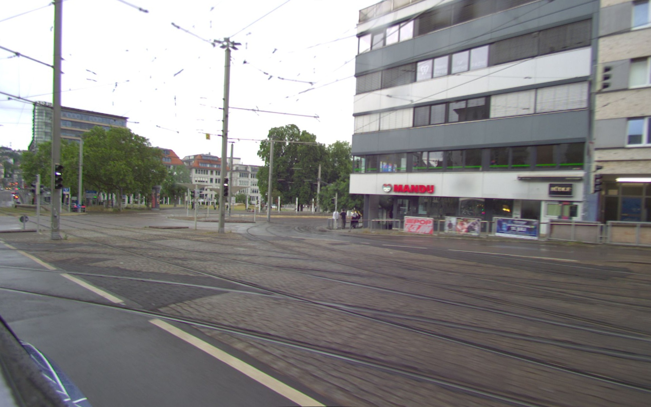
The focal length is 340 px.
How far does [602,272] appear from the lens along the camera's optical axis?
24.0 feet

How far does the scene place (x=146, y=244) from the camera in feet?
43.5

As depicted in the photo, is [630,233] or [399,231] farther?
[399,231]

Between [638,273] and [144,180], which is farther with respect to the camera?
[144,180]

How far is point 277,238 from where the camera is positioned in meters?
16.7

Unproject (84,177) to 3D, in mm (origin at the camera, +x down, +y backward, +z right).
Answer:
(-4219, -59282, -41332)

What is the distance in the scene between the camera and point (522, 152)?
23590 millimetres

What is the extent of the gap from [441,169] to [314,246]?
13.1m

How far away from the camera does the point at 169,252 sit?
1049 cm

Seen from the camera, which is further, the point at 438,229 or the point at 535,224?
the point at 438,229

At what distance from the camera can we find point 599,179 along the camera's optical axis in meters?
14.8

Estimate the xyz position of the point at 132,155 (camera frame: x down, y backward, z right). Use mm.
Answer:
(-8074, -59968, -33291)

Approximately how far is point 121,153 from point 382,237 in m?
58.3

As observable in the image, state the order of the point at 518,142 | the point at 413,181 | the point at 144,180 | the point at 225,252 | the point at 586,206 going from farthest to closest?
1. the point at 144,180
2. the point at 413,181
3. the point at 518,142
4. the point at 586,206
5. the point at 225,252

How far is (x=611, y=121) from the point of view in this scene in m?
16.6

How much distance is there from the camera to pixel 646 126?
51.8 ft

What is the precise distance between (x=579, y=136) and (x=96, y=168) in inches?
2554

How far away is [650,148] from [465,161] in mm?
11500

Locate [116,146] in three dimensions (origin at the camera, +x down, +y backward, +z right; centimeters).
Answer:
(-963, -5970, -3608)

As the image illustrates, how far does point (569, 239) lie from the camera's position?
50.6 ft

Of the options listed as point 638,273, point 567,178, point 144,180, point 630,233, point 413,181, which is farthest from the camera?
point 144,180

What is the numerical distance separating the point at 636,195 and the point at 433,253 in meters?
18.4

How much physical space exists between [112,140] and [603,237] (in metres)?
68.0
